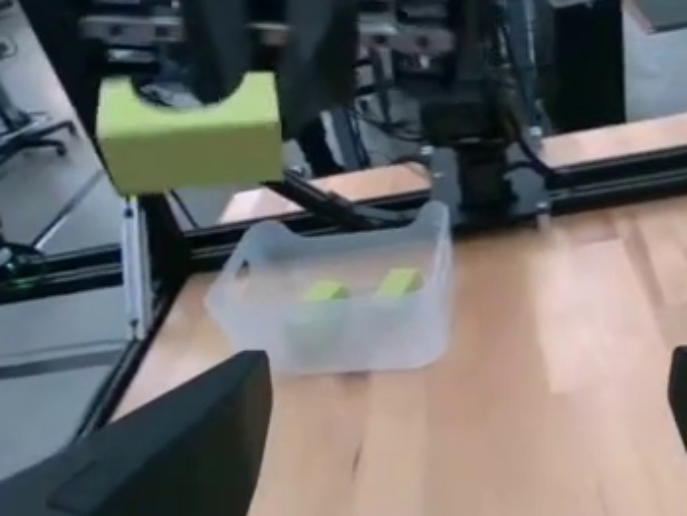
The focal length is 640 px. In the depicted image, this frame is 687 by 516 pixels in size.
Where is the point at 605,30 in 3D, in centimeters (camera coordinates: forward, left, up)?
(222.5, -95.5, 83.0)

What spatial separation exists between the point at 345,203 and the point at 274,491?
1.038 ft

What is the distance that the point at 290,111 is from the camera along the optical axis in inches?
9.86

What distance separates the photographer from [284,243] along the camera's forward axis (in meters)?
0.631

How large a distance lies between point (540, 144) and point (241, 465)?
0.728 meters

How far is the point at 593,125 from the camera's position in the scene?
2402mm

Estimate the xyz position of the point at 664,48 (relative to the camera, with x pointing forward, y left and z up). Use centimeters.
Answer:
(308.0, -163.9, 107.4)

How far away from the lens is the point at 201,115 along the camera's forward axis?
0.224 meters

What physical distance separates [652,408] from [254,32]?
349mm

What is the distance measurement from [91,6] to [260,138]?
0.141m

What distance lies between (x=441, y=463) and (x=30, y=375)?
6.597ft

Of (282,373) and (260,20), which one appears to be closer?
(260,20)

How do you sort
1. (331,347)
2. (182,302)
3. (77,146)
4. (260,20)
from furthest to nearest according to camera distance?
(77,146)
(182,302)
(331,347)
(260,20)

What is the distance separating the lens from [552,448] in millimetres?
415

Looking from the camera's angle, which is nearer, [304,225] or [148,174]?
[148,174]

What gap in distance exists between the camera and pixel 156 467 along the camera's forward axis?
71mm

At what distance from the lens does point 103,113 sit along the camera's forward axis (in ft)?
0.731

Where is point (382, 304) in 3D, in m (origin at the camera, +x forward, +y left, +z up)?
(0.486, -0.031, -0.035)

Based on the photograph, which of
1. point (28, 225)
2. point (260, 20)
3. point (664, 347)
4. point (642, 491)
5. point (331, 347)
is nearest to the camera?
point (260, 20)

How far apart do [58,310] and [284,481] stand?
87.06 inches

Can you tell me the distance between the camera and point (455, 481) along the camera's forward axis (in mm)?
416

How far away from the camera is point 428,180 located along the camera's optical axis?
2.496 ft
